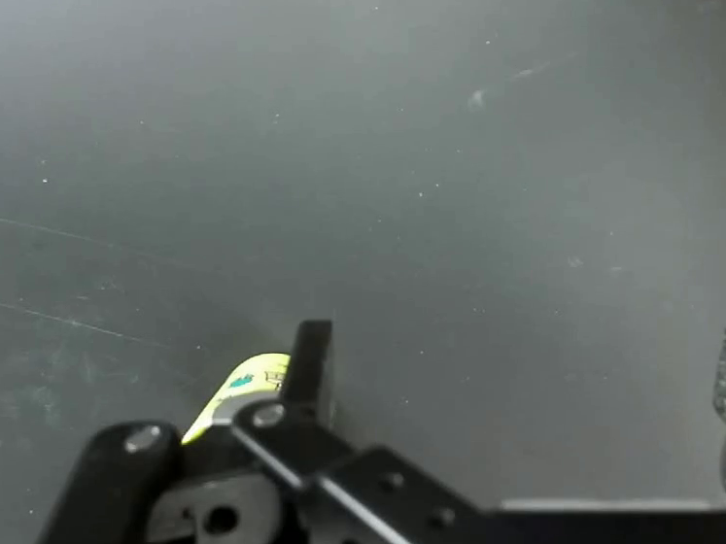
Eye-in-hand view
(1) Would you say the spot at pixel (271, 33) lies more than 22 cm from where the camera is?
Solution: yes
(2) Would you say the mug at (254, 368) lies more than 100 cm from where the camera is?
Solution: no
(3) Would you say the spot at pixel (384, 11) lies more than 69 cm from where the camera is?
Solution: no
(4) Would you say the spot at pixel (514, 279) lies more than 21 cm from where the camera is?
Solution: yes
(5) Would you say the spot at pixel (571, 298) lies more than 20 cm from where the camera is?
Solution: yes
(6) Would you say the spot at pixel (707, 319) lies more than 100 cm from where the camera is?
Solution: no
